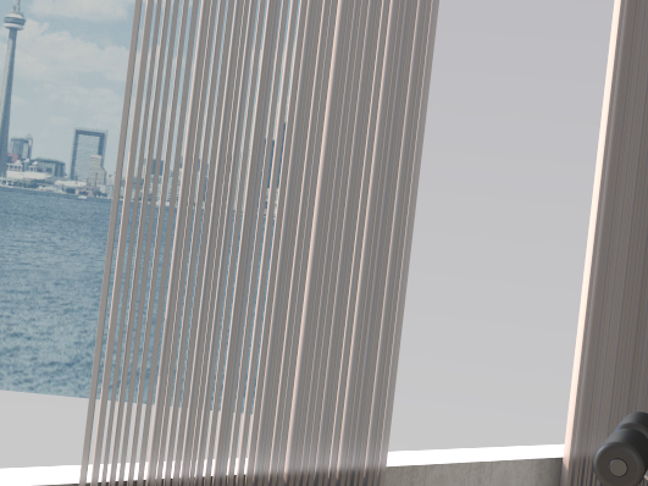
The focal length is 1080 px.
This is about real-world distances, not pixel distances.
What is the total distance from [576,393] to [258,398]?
58.2 inches

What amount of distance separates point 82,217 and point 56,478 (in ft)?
97.6

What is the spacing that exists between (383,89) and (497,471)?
1513 mm

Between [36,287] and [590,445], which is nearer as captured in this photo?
[590,445]

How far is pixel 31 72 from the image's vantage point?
3166 centimetres

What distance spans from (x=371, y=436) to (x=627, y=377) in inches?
51.7

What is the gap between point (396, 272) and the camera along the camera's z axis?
3.56 metres

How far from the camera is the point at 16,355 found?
31.9 m

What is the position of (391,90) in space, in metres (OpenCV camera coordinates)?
(0.21, -0.49, 3.47)

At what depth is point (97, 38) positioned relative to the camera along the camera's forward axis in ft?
105

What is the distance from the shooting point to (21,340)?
105ft

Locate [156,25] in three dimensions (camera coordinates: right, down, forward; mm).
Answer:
(-456, -594, 2917)

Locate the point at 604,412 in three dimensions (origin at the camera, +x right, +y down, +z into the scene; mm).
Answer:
(1084, 653, 4273)

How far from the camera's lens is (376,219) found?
347cm

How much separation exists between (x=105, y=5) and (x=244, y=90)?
99.1ft

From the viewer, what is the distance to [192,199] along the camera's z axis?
9.95 ft

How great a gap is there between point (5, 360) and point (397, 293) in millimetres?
30071

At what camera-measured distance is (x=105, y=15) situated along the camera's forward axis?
31.9 meters

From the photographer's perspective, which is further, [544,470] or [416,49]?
[544,470]

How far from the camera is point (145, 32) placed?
9.52 ft

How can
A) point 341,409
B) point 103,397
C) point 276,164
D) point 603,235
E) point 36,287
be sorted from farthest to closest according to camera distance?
point 36,287, point 603,235, point 341,409, point 276,164, point 103,397

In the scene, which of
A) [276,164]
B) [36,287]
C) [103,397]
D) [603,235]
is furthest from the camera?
[36,287]

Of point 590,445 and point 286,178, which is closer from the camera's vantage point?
point 286,178
